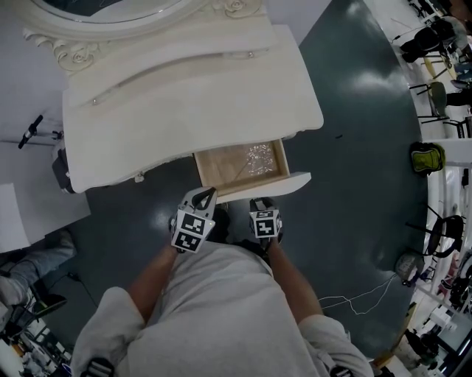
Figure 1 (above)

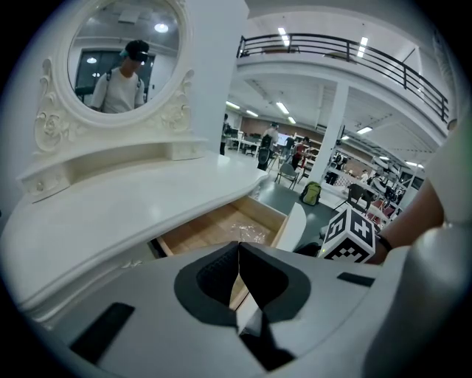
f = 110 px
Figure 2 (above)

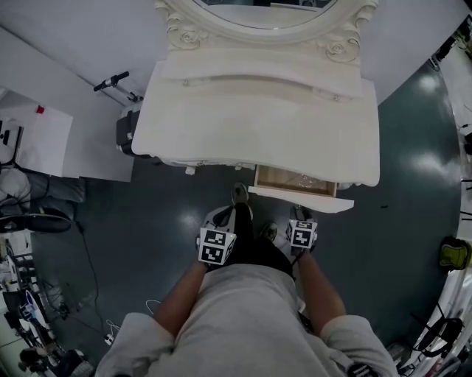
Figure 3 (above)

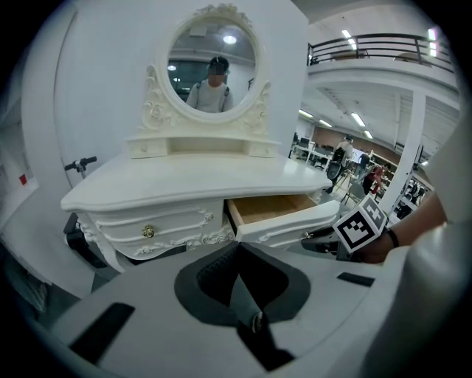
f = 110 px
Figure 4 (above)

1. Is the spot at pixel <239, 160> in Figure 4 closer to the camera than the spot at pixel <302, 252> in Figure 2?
Nope.
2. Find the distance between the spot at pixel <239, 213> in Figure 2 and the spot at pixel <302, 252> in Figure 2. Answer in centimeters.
25.8
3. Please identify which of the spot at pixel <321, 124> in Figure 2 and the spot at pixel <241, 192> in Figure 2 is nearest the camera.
spot at pixel <241, 192> in Figure 2
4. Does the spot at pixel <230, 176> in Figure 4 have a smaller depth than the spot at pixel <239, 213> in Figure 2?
Yep.
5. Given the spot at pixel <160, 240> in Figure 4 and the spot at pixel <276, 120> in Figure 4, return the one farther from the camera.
spot at pixel <276, 120> in Figure 4
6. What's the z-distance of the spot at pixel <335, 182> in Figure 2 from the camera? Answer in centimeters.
289.0
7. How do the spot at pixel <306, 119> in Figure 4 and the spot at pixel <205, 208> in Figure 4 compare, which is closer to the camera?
spot at pixel <205, 208> in Figure 4
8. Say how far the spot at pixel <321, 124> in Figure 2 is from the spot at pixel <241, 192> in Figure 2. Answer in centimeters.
584.4
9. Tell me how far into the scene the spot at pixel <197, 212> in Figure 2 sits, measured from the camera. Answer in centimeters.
21.4
